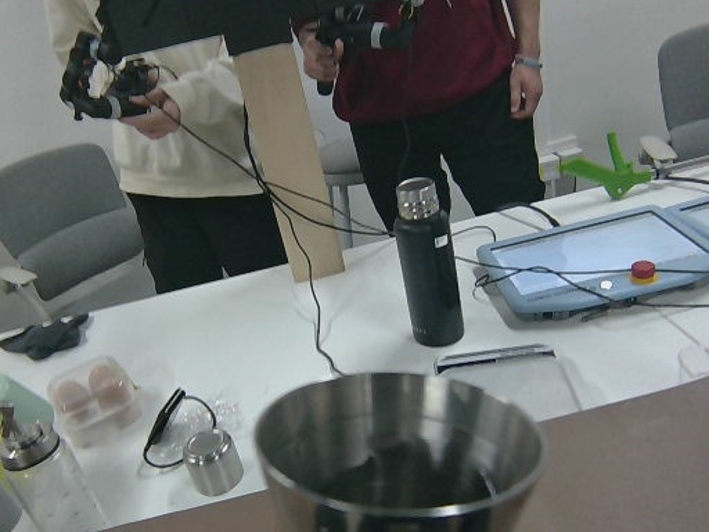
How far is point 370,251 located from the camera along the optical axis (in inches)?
39.92

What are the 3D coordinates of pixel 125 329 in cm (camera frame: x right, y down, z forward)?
(-33.4, 9.2, 92.5)

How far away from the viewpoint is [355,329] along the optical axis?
839mm

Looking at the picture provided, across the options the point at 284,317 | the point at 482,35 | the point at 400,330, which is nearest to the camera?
the point at 400,330

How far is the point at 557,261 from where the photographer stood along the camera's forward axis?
0.847 m

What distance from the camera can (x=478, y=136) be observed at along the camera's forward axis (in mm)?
1225

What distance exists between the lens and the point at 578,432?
1.583 ft

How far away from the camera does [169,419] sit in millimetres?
726

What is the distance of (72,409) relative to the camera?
718mm

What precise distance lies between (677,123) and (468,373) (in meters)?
1.416

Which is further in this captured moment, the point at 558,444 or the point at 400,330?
the point at 400,330

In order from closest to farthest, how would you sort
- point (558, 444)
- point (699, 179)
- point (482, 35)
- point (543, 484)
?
point (543, 484)
point (558, 444)
point (699, 179)
point (482, 35)

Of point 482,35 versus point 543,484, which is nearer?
point 543,484

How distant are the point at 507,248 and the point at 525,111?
1.342 feet

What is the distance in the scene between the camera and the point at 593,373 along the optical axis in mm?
660

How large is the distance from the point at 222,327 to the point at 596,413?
1.771ft

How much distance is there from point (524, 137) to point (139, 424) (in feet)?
2.880

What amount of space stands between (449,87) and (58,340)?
0.769 meters

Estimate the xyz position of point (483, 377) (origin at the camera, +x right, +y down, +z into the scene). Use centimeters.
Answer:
(13.7, 11.8, 68.4)

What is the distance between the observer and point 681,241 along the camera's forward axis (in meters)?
0.833

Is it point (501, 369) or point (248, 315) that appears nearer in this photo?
point (501, 369)

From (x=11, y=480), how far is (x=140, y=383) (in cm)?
30.5

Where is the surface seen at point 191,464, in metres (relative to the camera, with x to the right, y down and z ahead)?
(-0.149, 0.182, 0.579)
